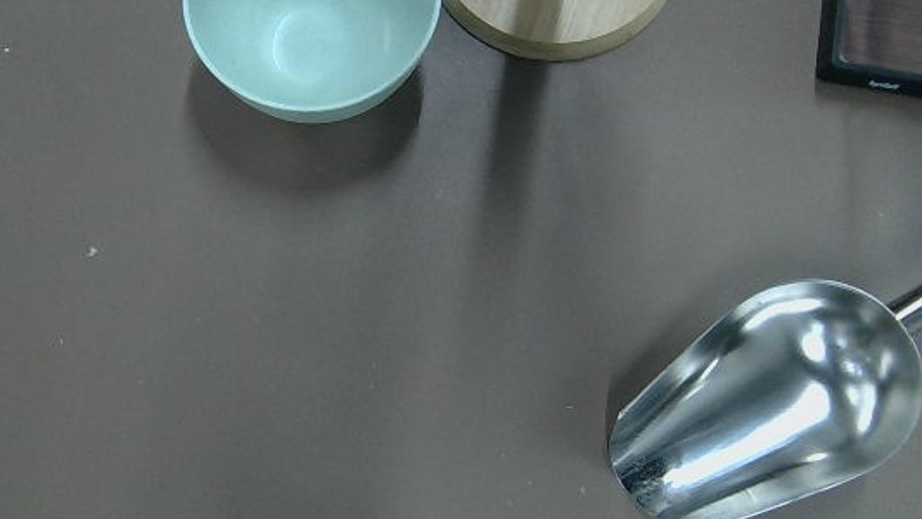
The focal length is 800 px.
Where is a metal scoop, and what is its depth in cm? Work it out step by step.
Pixel: (767, 405)
Edges: (737, 307), (814, 496)
Apparent span = sqrt((814 - 737)^2 + (496 - 307)^2) = 204 px
Actual span: about 9.7 cm
Depth = focal length * actual span / apparent span = 800 * 9.7 / 204 = 38.0 cm
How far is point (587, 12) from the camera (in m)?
0.458
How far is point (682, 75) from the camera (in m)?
0.461
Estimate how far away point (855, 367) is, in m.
0.395
